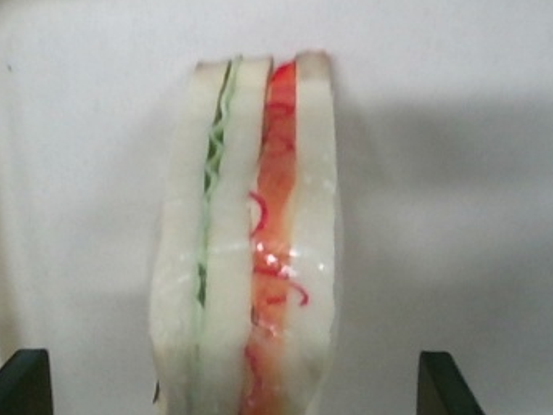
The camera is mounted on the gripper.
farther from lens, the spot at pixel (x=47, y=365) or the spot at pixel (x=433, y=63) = spot at pixel (x=433, y=63)
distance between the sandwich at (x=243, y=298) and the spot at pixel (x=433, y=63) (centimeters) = 10.9
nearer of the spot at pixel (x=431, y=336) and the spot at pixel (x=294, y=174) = spot at pixel (x=294, y=174)
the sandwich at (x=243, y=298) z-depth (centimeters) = 15.4
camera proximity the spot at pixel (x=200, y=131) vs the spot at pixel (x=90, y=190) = spot at pixel (x=200, y=131)
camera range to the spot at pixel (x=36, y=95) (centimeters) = 22.0
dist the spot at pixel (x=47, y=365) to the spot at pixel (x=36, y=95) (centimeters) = 10.7
